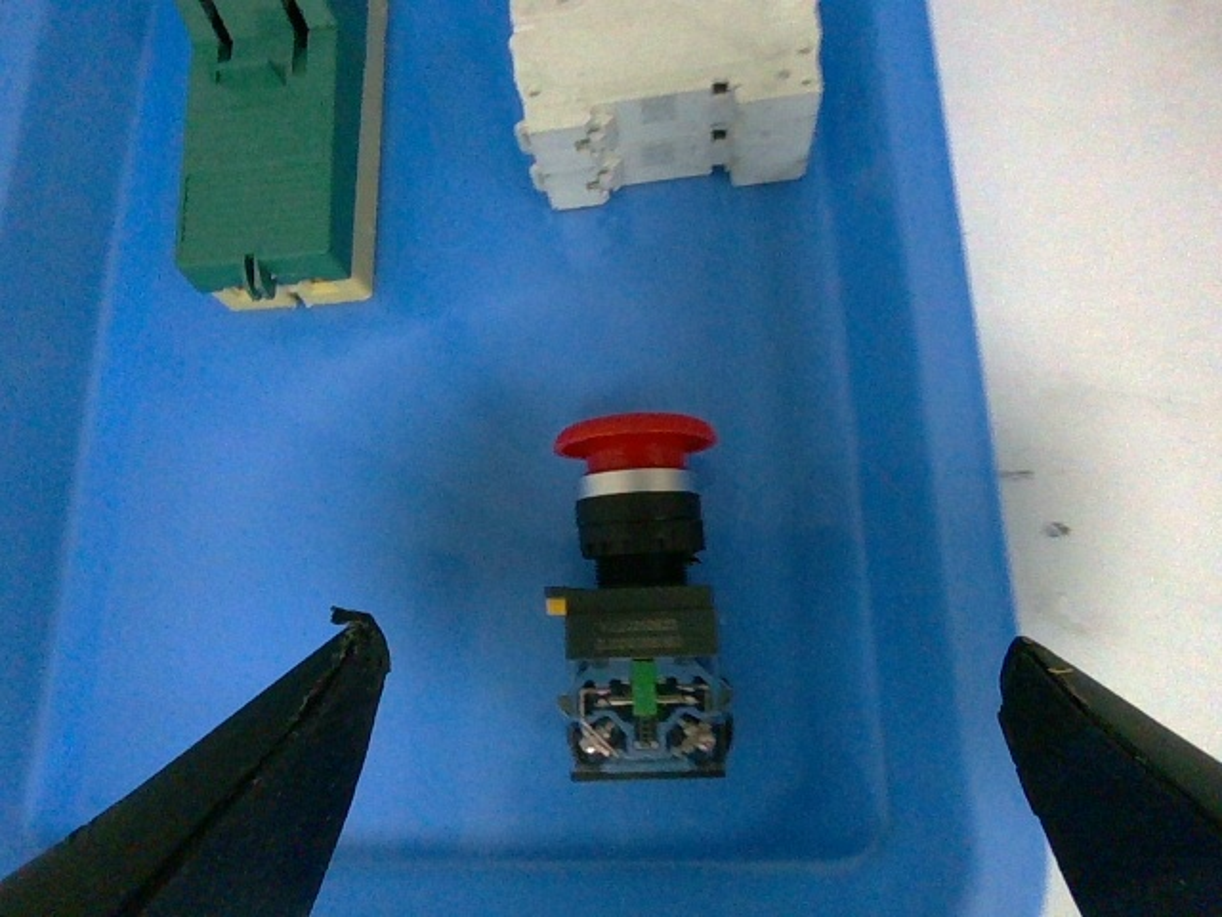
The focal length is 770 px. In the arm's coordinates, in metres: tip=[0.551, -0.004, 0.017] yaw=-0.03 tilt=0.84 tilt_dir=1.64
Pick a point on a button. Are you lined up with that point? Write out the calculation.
Button: pixel (636, 595)
Spot straight below the gripper: (678, 659)
Offset right in the image ≈ -0.008 m
Offset up in the image ≈ 0.014 m
Image right, in the arm's axes = (cos(yaw), sin(yaw)) = (cos(-0.03), sin(-0.03)) = (1.000, -0.030)
Image up, in the arm's axes = (-sin(yaw), cos(yaw)) = (0.030, 1.000)
Move = offset right · image right + offset up · image up = -0.008 · (1.000, -0.030) + 0.014 · (0.030, 1.000) = (-0.008, 0.014) m
New position = tip + move = (0.551, -0.004) + (-0.008, 0.014) = (0.543, 0.010) m
Length of the move = √((-0.008)² + 0.014²) = 0.016 m
Lined up (within 0.02 m)? 0.016 < 0.02, so yes
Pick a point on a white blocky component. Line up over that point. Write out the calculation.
White blocky component: pixel (669, 96)
Spot straight below the gripper: (678, 659)
Offset right in the image ≈ -0.002 m
Offset up in the image ≈ 0.129 m
Image right, in the arm's axes = (cos(yaw), sin(yaw)) = (cos(-0.03), sin(-0.03)) = (1.000, -0.030)
Image up, in the arm's axes = (-sin(yaw), cos(yaw)) = (0.030, 1.000)
Move = offset right · image right + offset up · image up = -0.002 · (1.000, -0.030) + 0.129 · (0.030, 1.000) = (0.002, 0.129) m
New position = tip + move = (0.551, -0.004) + (0.002, 0.129) = (0.553, 0.125) m
Length of the move = √(0.002² + 0.129²) = 0.129 m
Lined up before the move (within 0.02 m)? 0.129 ≥ 0.02, so no
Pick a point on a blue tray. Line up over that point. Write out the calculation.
Blue tray: pixel (191, 535)
Spot straight below the gripper: (678, 659)
Offset right in the image ≈ -0.131 m
Offset up in the image ≈ 0.033 m
Image right, in the arm's axes = (cos(yaw), sin(yaw)) = (cos(-0.03), sin(-0.03)) = (1.000, -0.030)
Image up, in the arm's axes = (-sin(yaw), cos(yaw)) = (0.030, 1.000)
Move = offset right · image right + offset up · image up = -0.131 · (1.000, -0.030) + 0.033 · (0.030, 1.000) = (-0.130, 0.037) m
New position = tip + move = (0.551, -0.004) + (-0.130, 0.037) = (0.421, 0.033) m
Length of the move = √((-0.130)² + 0.037²) = 0.135 m
Lined up before the move (within 0.02 m)? 0.135 ≥ 0.02, so no
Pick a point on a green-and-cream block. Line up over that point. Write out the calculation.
Green-and-cream block: pixel (277, 151)
Spot straight below the gripper: (678, 659)
Offset right in the image ≈ -0.102 m
Offset up in the image ≈ 0.125 m
Image right, in the arm's axes = (cos(yaw), sin(yaw)) = (cos(-0.03), sin(-0.03)) = (1.000, -0.030)
Image up, in the arm's axes = (-sin(yaw), cos(yaw)) = (0.030, 1.000)
Move = offset right · image right + offset up · image up = -0.102 · (1.000, -0.030) + 0.125 · (0.030, 1.000) = (-0.098, 0.128) m
New position = tip + move = (0.551, -0.004) + (-0.098, 0.128) = (0.453, 0.124) m
Length of the move = √((-0.098)² + 0.128²) = 0.161 m
Lined up before the move (within 0.02 m)? 0.161 ≥ 0.02, so no
